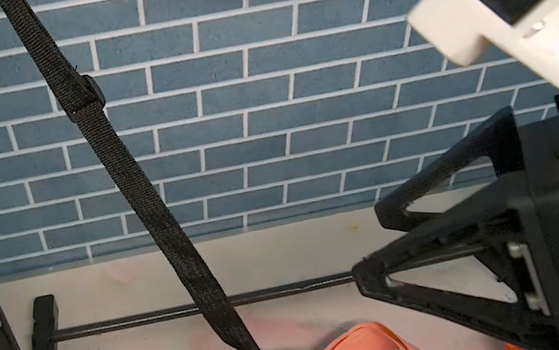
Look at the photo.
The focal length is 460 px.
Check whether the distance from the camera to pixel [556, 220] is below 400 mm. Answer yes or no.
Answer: Yes.
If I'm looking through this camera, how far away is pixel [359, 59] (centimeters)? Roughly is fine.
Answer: Approx. 67 cm.
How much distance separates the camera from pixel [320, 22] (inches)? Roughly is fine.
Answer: Approx. 24 in.
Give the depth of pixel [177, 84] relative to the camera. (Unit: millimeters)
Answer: Approx. 580 mm.
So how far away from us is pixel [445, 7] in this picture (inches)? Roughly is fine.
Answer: Approx. 7 in.
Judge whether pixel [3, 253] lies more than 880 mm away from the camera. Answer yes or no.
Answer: No.
